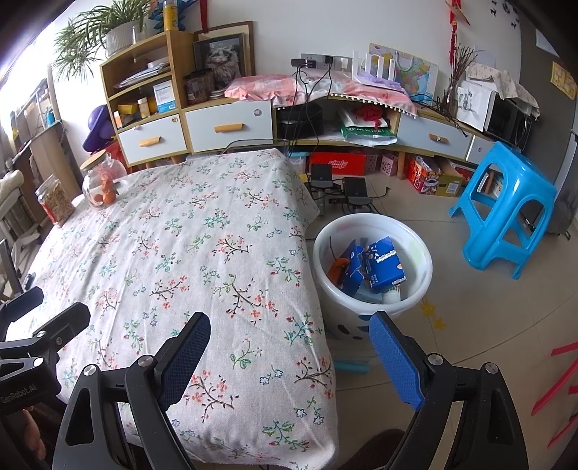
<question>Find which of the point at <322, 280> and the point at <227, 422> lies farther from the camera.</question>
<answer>That would be the point at <322, 280>.</answer>
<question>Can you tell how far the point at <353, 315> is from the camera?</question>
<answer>Its depth is about 29.8 centimetres.</answer>
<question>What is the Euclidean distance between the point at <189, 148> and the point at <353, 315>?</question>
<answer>I get 96.2 centimetres.</answer>
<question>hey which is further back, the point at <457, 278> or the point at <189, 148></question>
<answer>The point at <189, 148>, I'd say.</answer>
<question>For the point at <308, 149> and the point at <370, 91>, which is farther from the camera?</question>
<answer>The point at <308, 149> is deeper.</answer>
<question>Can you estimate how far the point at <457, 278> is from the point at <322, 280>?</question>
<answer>Around 66.2 centimetres, point to point.</answer>
